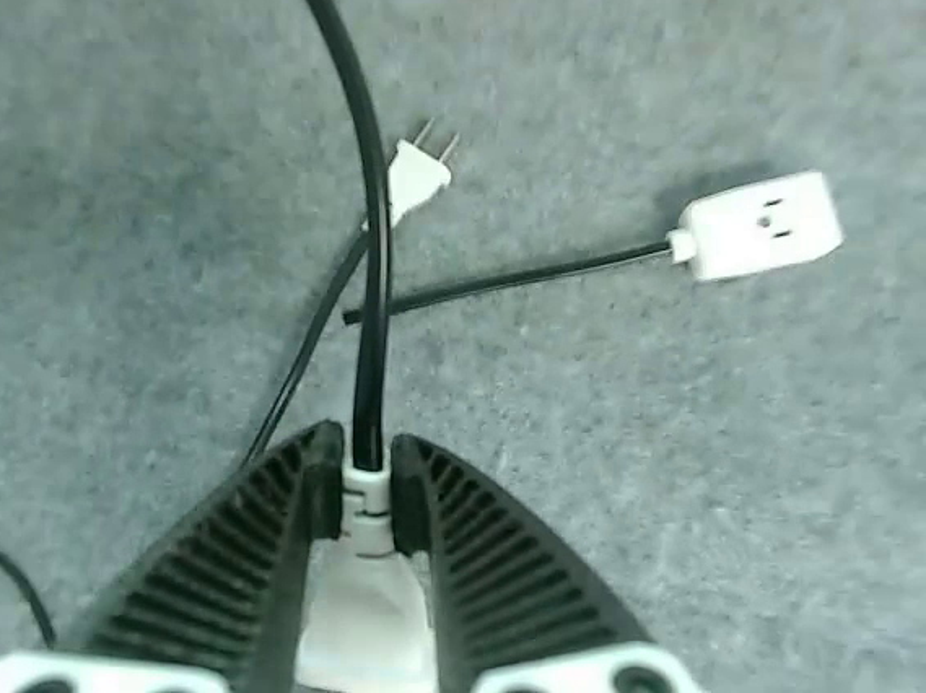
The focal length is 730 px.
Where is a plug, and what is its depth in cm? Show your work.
Location: (780, 222)
Endpoints: (743, 188), (763, 270)
Apparent size = sqrt((763 - 743)^2 + (270 - 188)^2) = 84 px
Physical size: about 3.0 cm
Distance from the camera = focal length * physical size / apparent size = 730 * 3.0 / 84 = 26.1 cm
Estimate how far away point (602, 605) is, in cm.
8.4
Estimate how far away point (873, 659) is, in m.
0.253
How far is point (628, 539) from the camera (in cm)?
26.8
